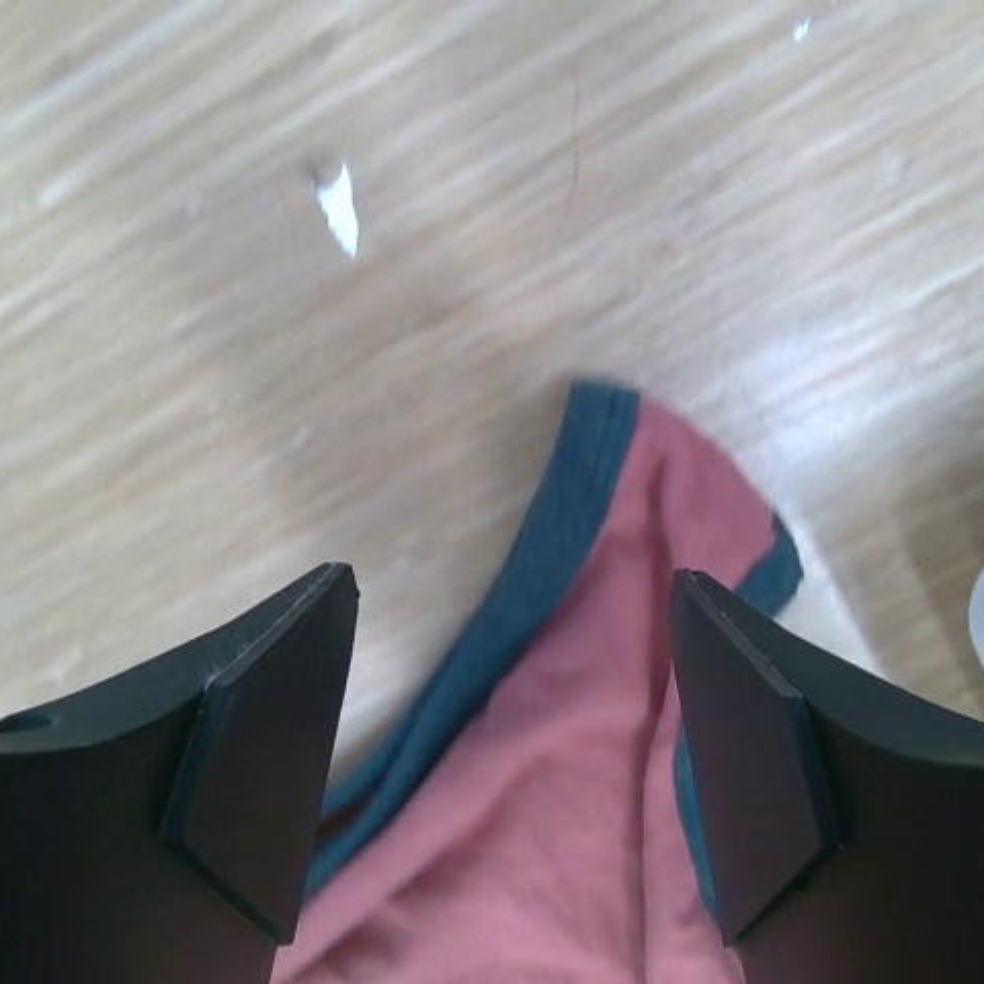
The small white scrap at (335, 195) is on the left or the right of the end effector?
left
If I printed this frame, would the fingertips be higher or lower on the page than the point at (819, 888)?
higher
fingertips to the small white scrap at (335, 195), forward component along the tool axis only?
9.9 cm
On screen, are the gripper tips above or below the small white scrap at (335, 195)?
below
